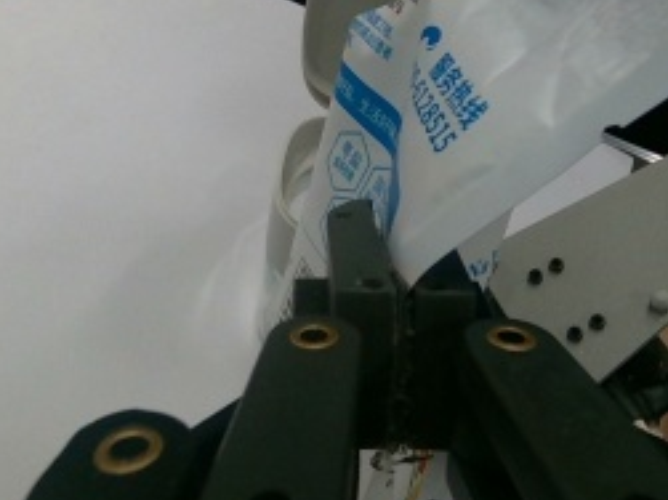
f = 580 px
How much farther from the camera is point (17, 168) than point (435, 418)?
around 26.0 centimetres
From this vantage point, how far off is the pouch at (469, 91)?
around 9.8 centimetres
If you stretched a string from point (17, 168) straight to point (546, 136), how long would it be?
around 34.5 centimetres
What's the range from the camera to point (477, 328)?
around 8.1 centimetres
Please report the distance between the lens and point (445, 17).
around 10.6 centimetres
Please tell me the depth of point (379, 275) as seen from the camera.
around 9.1 centimetres
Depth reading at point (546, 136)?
around 8.8 centimetres
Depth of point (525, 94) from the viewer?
around 9.2 centimetres
